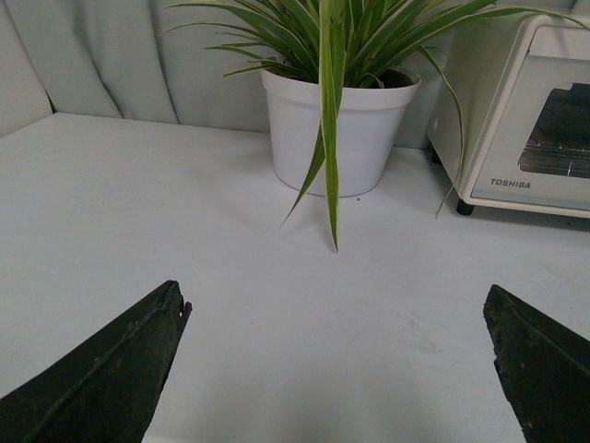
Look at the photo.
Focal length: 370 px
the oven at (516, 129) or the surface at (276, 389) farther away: the oven at (516, 129)
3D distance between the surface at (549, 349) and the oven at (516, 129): 13 in
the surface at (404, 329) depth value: 11 in
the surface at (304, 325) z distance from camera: 11 in
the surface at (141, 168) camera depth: 18 in
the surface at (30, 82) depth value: 22 in
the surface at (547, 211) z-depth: 15 in
